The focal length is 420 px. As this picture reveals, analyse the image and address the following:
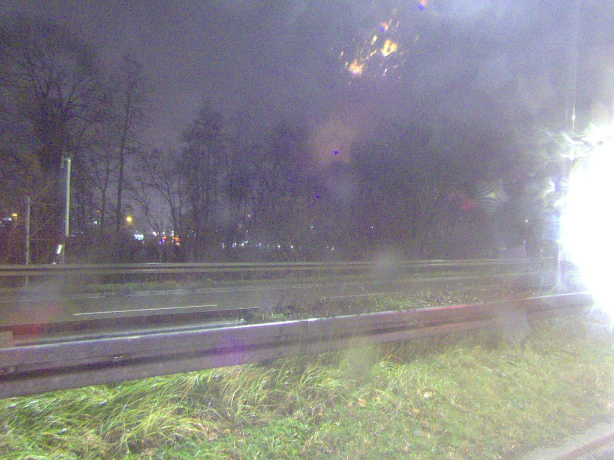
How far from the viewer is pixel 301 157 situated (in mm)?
43232

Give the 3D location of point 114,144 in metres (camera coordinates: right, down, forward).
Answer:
(-17.00, -7.27, 37.02)

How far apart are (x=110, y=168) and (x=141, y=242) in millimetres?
24496

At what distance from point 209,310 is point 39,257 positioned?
22.7ft

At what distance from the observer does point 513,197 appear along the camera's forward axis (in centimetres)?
3950

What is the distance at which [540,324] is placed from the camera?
19.8ft

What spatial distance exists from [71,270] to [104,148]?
27.8 meters

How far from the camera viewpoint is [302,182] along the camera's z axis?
2045 inches

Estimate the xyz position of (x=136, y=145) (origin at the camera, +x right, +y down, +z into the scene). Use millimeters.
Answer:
(-14616, -6968, 35964)

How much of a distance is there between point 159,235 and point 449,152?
16360 mm

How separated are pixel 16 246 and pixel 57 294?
10.1 ft

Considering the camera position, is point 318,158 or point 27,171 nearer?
point 27,171

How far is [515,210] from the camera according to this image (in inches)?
1487

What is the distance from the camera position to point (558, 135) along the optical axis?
6.27 meters

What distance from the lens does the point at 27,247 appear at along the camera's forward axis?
14222 mm

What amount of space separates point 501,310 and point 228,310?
519 centimetres

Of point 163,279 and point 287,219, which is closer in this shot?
point 163,279

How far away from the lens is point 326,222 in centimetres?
2205

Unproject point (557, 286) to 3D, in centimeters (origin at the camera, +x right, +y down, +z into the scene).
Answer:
(367, 79, 625)

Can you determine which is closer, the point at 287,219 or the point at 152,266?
the point at 152,266

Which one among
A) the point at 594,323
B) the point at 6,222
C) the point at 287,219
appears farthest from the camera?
the point at 287,219

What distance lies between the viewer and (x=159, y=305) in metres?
9.01

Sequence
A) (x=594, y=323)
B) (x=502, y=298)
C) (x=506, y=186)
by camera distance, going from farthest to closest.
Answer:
(x=506, y=186)
(x=594, y=323)
(x=502, y=298)
